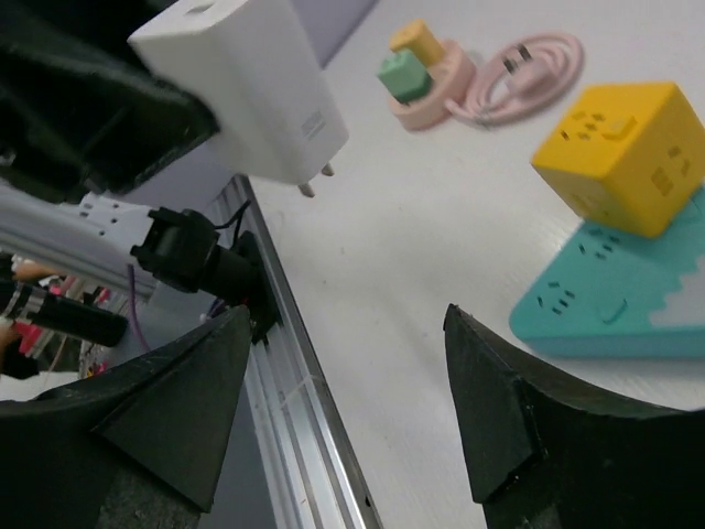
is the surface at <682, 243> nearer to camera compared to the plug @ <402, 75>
Yes.
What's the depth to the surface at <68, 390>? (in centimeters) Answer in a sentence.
The depth is 7.8 centimeters.
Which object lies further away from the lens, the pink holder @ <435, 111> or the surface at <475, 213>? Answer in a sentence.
It would be the pink holder @ <435, 111>.
